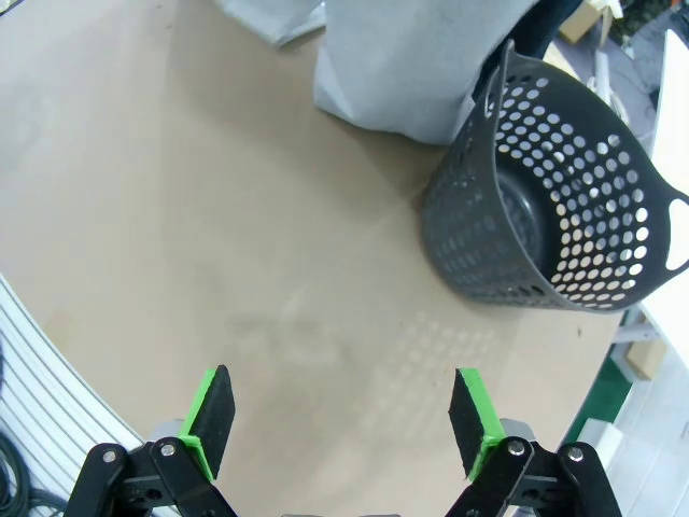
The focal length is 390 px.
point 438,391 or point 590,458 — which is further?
point 438,391

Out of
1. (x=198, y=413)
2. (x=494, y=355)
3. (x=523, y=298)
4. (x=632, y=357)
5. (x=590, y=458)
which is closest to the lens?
(x=590, y=458)

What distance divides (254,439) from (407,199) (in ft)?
1.093

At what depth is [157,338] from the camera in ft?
1.270

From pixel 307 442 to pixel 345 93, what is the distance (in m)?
0.390

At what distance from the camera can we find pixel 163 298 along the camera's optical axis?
1.298 feet

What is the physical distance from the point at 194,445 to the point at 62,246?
1.363 feet

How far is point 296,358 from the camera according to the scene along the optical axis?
16.29 inches

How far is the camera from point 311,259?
1.430ft

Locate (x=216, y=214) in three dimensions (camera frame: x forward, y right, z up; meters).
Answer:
(0.423, -0.145, 0.061)

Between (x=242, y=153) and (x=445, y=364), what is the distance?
34.9 centimetres

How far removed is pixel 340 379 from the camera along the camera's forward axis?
41.8 cm

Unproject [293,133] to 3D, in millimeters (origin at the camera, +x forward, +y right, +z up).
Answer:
(459, -63, 168)

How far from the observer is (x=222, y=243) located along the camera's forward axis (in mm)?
419

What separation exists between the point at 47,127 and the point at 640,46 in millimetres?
3249

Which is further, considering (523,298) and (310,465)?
(310,465)

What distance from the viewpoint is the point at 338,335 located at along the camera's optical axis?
0.427 meters

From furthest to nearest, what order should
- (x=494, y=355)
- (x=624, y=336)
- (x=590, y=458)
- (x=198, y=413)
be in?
(x=624, y=336) → (x=494, y=355) → (x=198, y=413) → (x=590, y=458)

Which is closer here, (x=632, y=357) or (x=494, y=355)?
(x=494, y=355)

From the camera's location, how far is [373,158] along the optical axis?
1.553 ft

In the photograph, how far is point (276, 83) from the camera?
18.40 inches

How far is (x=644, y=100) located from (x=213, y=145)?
255.0 centimetres

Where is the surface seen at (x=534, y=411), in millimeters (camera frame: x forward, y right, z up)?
(458, 255, -192)
